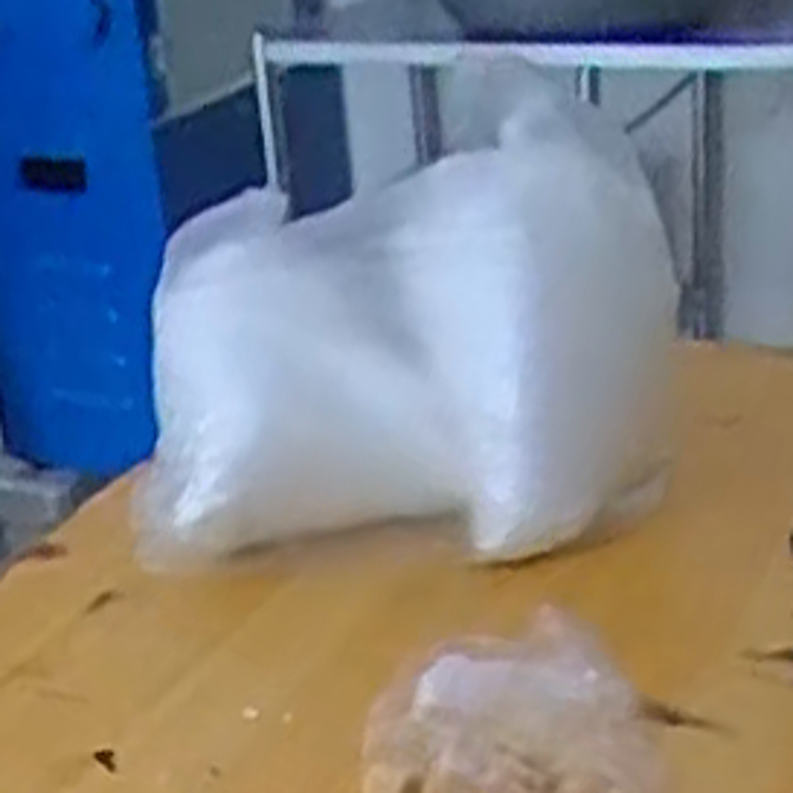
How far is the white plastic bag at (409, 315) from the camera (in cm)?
79.4
